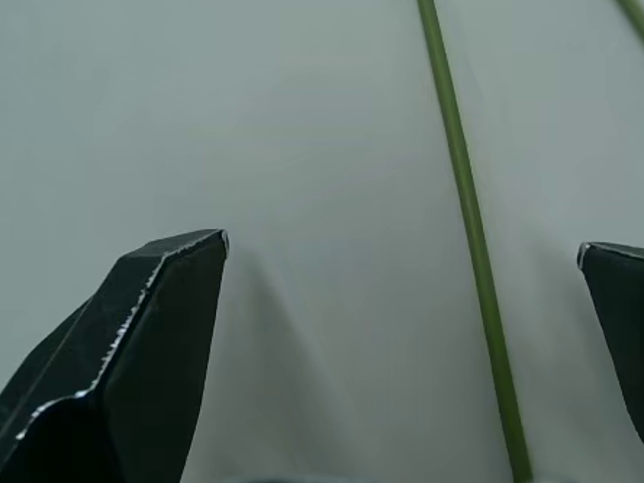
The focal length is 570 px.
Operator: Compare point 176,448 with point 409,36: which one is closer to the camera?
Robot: Out of point 176,448 and point 409,36, closest to the camera is point 176,448.
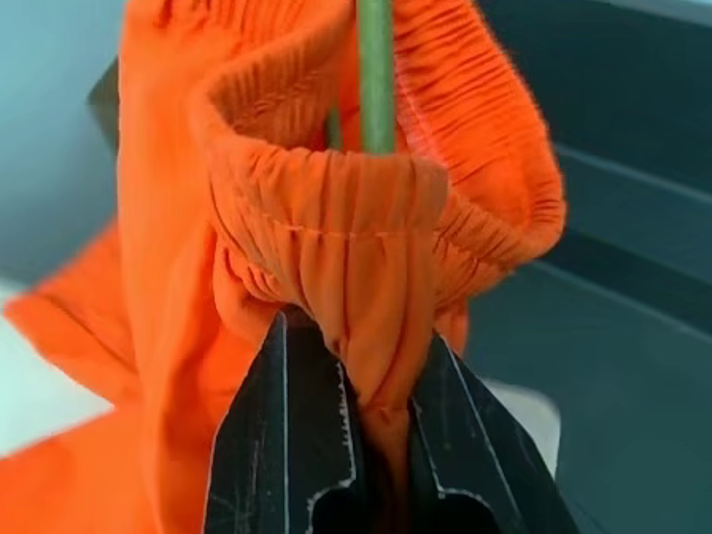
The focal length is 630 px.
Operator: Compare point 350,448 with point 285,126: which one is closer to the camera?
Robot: Out of point 350,448 and point 285,126, closest to the camera is point 350,448.
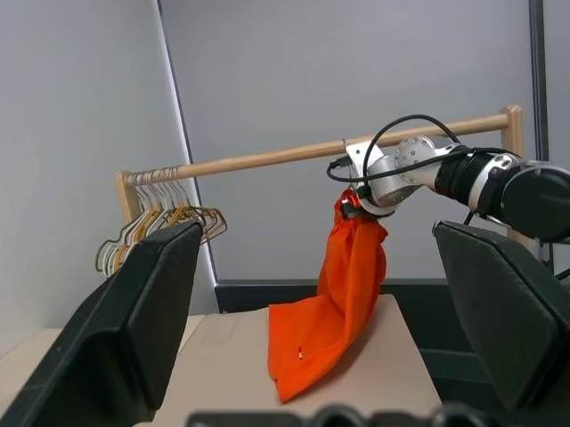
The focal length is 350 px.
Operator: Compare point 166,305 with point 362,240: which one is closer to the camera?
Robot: Out of point 166,305 and point 362,240, closest to the camera is point 166,305.
